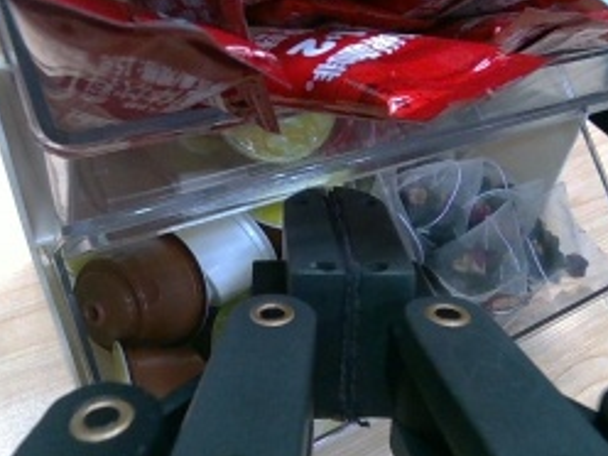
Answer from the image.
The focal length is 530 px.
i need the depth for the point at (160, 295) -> 19.5 cm
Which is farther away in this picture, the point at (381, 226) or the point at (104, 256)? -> the point at (104, 256)
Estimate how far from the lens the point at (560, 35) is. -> 8.9 cm
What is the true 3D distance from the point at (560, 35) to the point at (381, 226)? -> 4.5 cm
